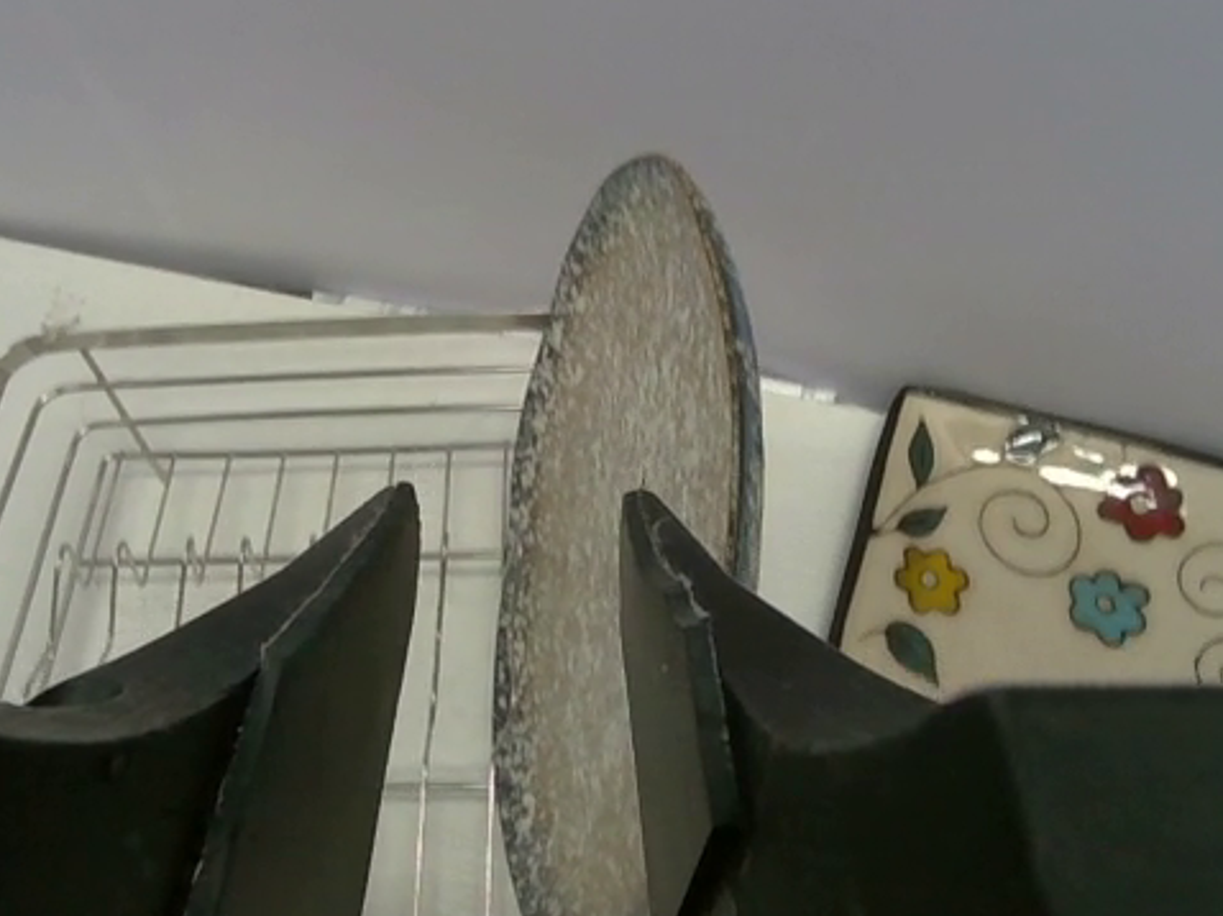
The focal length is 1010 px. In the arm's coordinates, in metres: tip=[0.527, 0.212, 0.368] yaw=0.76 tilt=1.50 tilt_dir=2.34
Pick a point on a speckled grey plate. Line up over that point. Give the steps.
Speckled grey plate: at (640, 400)
Where the gripper would land: (626, 897)
Offset right in the picture: about 0.018 m
Offset up in the picture: about 0.128 m
Picture right, in the arm's axes = (cos(yaw), sin(yaw)) = (cos(0.76), sin(0.76)) = (0.725, 0.689)
Picture up, in the arm's axes = (-sin(yaw), cos(yaw)) = (-0.689, 0.725)
Move = offset right * picture right + offset up * picture up = 0.018 * (0.725, 0.689) + 0.128 * (-0.689, 0.725) = (-0.075, 0.105) m
New position = tip + move = (0.527, 0.212) + (-0.075, 0.105) = (0.452, 0.317) m
Distance to move = sqrt((-0.075)^2 + 0.105^2) = 0.129 m
Lined up to begin with (within 0.02 m)? 0.129 >= 0.02, so no
